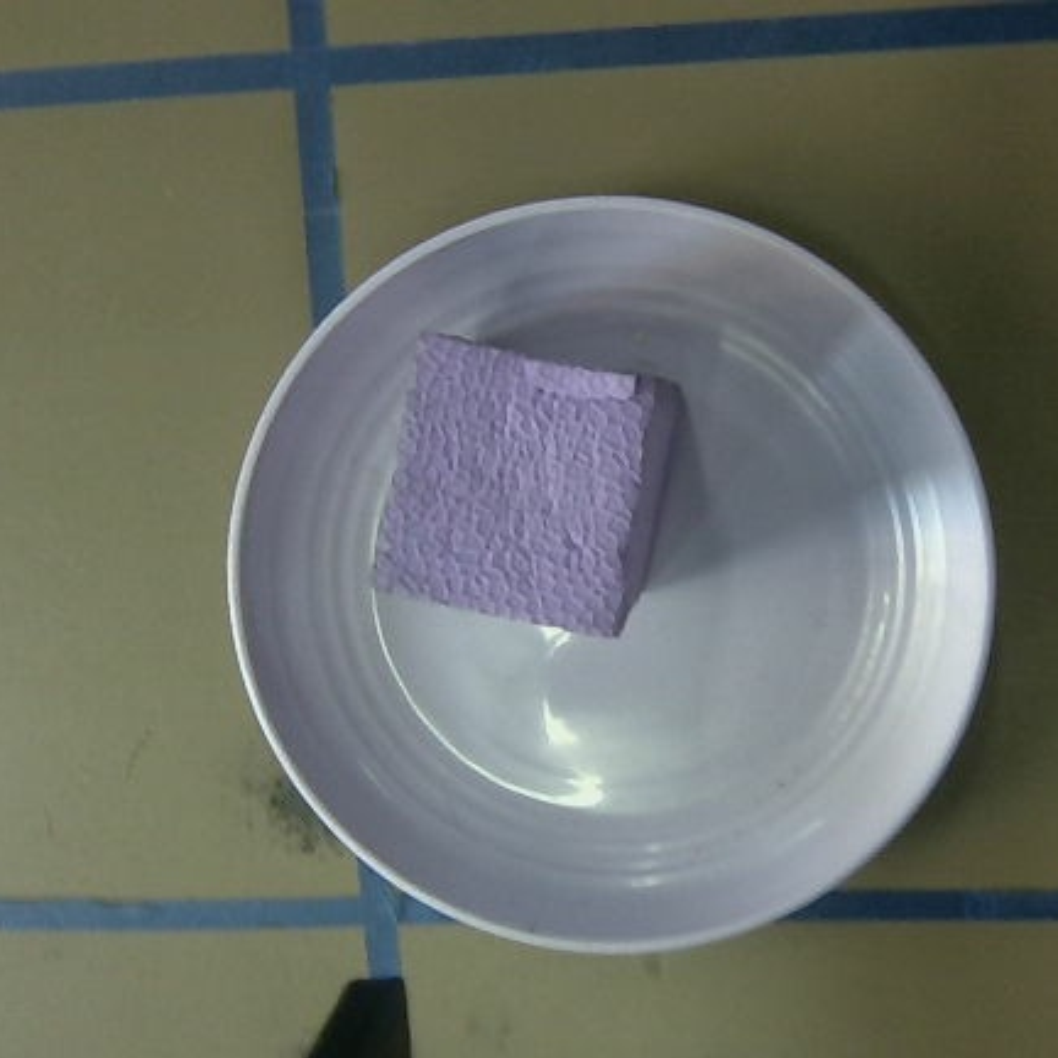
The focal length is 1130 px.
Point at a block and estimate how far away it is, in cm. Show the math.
Position in the image: (525, 481)
Endpoints: (500, 616), (552, 364)
Size in the image = √((552 − 500)² + (616 − 364)²) = 257 px
Physical size ≈ 5.9 cm
Distance = focal length × physical size ÷ size in the image = 1130 × 5.9 ÷ 257 = 25.9 cm
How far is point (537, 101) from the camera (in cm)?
29.9
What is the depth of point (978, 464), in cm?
30.7
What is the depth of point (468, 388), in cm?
25.8
